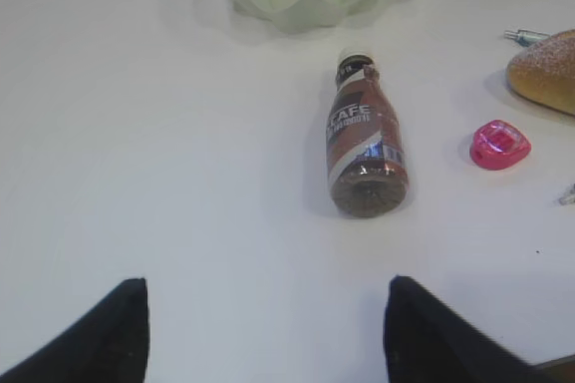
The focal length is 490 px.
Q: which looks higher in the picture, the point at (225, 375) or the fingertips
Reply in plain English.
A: The fingertips are higher in the picture.
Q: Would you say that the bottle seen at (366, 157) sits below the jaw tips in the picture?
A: No.
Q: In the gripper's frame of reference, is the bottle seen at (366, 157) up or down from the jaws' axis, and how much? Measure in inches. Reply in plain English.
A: Move the gripper 1.4 in down.
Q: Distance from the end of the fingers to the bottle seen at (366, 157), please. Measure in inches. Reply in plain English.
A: I estimate 9.6 in.
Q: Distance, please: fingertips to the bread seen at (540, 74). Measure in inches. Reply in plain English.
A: Estimated at 14.8 in.
